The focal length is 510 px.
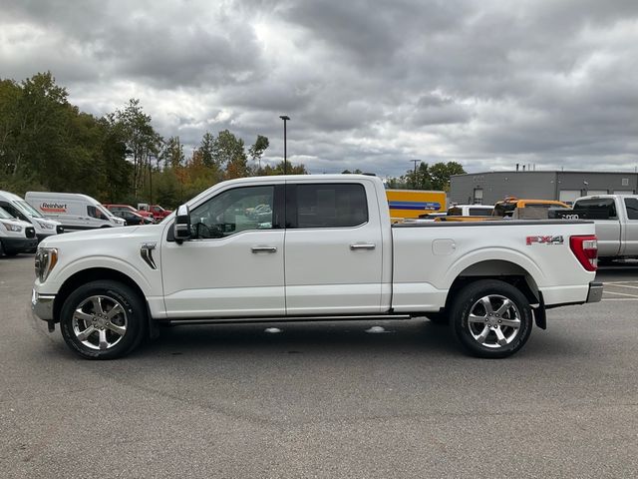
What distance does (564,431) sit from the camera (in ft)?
12.0

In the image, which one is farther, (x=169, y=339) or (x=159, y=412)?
(x=169, y=339)

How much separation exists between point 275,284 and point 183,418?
170cm

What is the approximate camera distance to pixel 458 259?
529 cm

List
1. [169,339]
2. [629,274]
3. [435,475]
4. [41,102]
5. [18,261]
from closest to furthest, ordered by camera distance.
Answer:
1. [435,475]
2. [169,339]
3. [629,274]
4. [18,261]
5. [41,102]

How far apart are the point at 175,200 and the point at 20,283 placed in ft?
193

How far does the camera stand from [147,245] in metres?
5.19

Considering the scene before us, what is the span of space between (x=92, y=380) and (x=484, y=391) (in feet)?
11.7

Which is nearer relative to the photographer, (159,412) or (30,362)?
(159,412)

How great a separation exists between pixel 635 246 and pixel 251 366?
10.7m

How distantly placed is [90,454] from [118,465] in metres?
0.28

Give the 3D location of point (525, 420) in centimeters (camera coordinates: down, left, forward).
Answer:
(137, -157, 386)

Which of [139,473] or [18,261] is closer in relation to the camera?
[139,473]

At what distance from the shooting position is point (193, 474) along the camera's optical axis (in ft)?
10.2

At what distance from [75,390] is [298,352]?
225cm

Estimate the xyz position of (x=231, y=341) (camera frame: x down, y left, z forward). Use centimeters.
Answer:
(123, 105, 612)

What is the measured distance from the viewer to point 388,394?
4379mm

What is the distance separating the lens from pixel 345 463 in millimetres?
3215

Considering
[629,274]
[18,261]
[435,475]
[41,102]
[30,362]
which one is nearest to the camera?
[435,475]

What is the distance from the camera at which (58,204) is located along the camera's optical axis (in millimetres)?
26516

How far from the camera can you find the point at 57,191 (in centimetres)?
4994

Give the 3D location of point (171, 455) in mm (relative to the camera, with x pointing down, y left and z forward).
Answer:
(1413, 963, 3326)

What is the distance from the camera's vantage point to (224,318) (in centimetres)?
528
